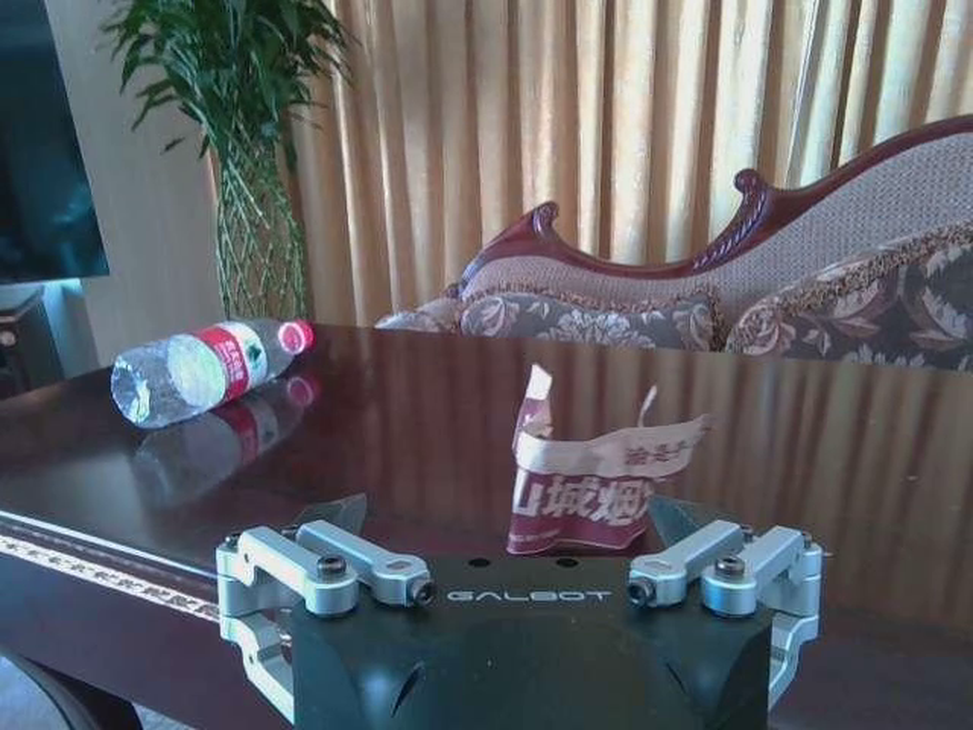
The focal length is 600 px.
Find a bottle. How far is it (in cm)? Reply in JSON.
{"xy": [167, 380], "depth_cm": 46.2}
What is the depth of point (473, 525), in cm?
34.0
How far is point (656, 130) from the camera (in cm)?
211.7
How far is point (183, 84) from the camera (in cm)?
188.5
